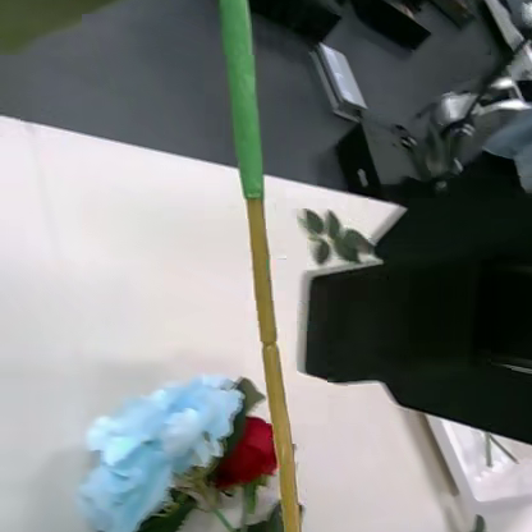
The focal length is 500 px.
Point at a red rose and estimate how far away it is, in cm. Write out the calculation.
Location: (252, 452)
Edge pixels: (234, 449), (272, 472)
Span in the image = sqrt((272 - 234)**2 + (472 - 449)**2) = 44 px
Real span ~ 4.3 cm
Distance from the camera = focal length * real span / span in the image = 500 * 4.3 / 44 = 48.9 cm
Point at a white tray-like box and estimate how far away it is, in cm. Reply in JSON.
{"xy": [491, 469], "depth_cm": 80.3}
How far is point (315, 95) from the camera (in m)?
2.606
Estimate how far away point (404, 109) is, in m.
3.269
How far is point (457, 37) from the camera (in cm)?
480.2
